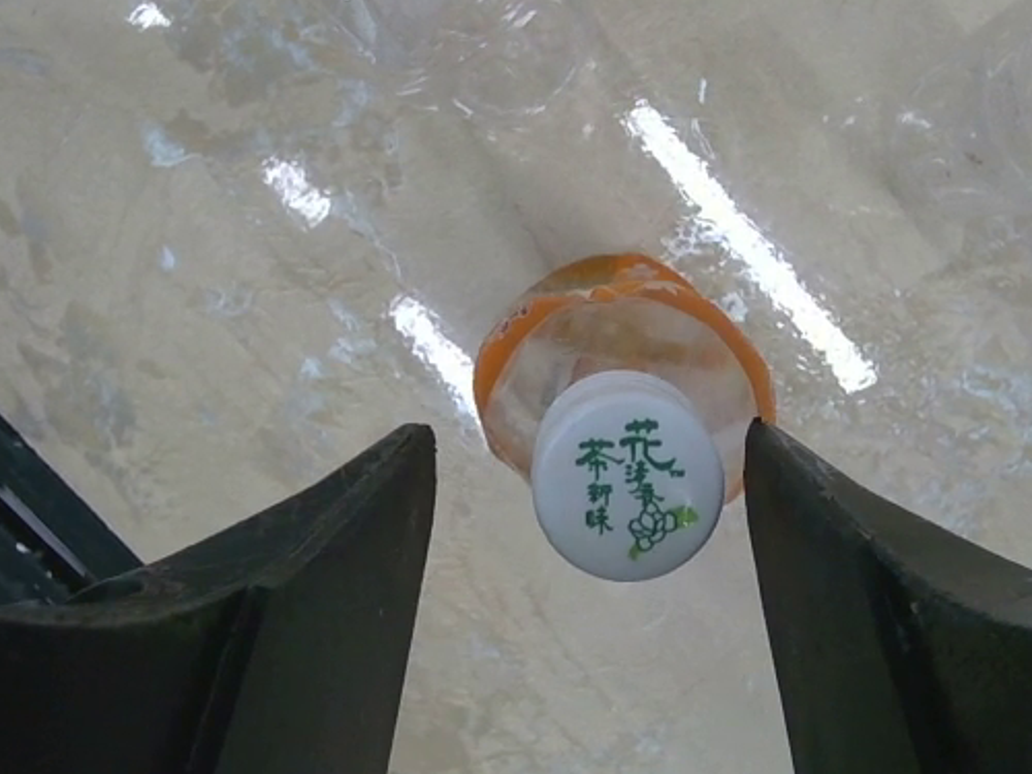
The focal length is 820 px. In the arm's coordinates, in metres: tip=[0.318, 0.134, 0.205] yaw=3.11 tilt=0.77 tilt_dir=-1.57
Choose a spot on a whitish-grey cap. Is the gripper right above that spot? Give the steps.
Whitish-grey cap: at (628, 475)
Where the gripper would land: (586, 440)
Offset right in the picture ≈ 0.007 m
Offset up in the picture ≈ 0.001 m
Picture right, in the arm's axes = (cos(yaw), sin(yaw)) = (cos(3.11), sin(3.11)) = (-1.000, 0.032)
Picture up, in the arm's axes = (-sin(yaw), cos(yaw)) = (-0.032, -1.000)
Move = offset right × picture right + offset up × picture up = 0.007 × (-1.000, 0.032) + 0.001 × (-0.032, -1.000) = (-0.007, -0.001) m
Target = tip + move = (0.318, 0.134) + (-0.007, -0.001) = (0.311, 0.133) m
Distance to move = √((-0.007)² + (-0.001)²) = 0.007 m
Lined up (within 0.02 m)? 0.007 < 0.02, so yes
